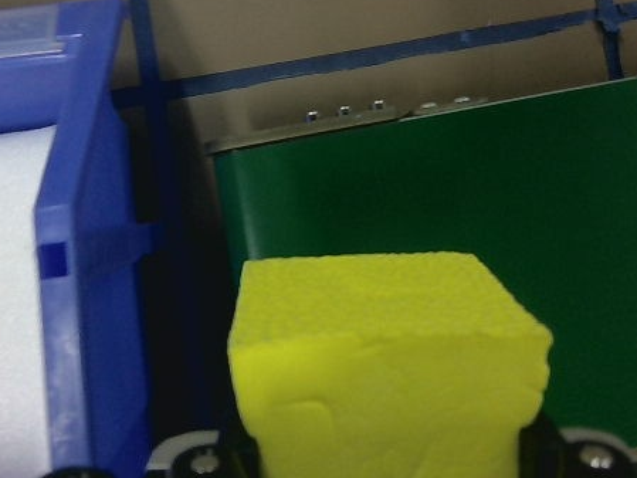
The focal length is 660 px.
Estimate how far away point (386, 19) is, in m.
0.35
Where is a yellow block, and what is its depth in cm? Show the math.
Pixel: (392, 372)
Opposite edges: (233, 376), (546, 376)
Size in the image = 546 − 233 = 313 px
Real size ≈ 6.5 cm
Distance from the camera = focal length × real size / size in the image = 660 × 6.5 / 313 = 13.7 cm
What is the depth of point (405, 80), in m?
0.35
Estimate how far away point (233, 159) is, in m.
0.27
